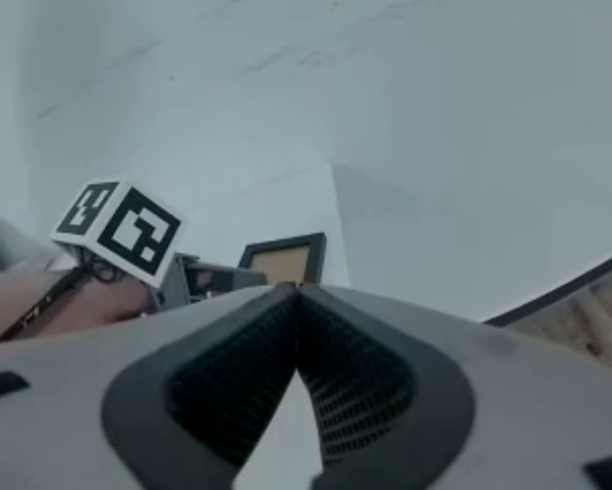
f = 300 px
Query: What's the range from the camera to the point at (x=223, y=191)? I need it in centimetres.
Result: ~59.0 cm
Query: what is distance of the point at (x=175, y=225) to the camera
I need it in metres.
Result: ~0.256 m
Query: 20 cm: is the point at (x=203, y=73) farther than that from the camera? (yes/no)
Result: Yes
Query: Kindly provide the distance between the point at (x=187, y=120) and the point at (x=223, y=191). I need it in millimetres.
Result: ~158 mm
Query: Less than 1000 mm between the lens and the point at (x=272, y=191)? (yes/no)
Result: Yes
